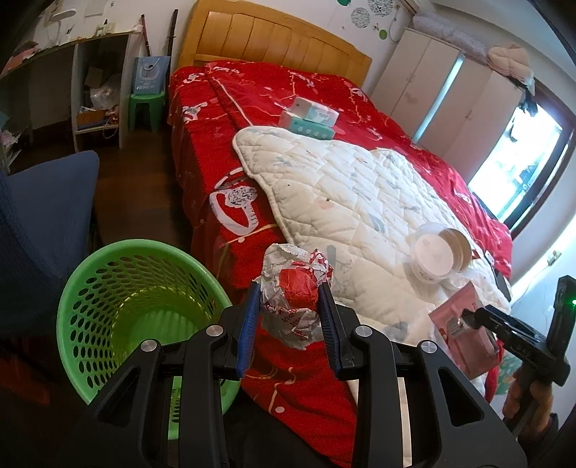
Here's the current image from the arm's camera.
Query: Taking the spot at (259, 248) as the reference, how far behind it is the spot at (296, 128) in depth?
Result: Approx. 24.4 cm.
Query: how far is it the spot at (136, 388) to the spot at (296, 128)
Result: Approx. 65.0 cm.
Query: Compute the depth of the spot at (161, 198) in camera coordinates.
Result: Approx. 93.1 cm.
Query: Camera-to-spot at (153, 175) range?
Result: Approx. 100.6 cm.
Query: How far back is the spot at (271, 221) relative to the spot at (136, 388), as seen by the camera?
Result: Approx. 32.4 cm.
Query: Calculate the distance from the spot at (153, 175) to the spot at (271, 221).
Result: Approx. 99.2 cm.
